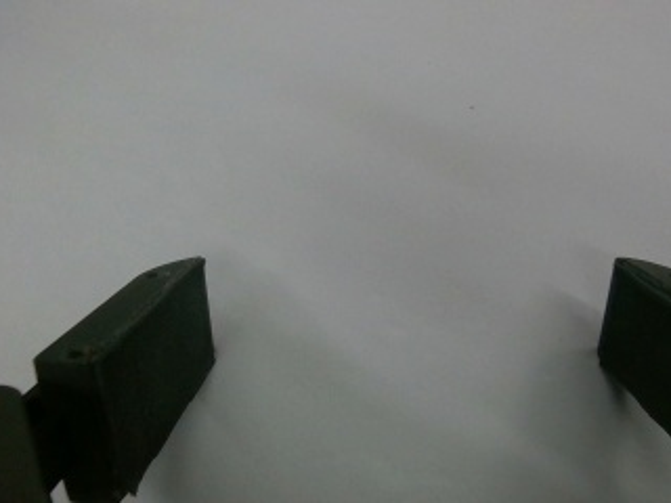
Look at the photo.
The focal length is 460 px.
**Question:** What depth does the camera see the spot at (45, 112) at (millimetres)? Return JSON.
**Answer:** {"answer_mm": 138}

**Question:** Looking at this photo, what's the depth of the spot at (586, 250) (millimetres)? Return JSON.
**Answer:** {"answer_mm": 106}

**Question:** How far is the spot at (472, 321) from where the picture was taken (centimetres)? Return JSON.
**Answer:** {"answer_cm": 10.0}

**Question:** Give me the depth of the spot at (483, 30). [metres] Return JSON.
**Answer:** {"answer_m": 0.145}

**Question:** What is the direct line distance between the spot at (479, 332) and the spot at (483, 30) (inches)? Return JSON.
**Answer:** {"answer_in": 4.0}

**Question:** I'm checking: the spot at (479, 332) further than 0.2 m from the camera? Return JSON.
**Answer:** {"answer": false}

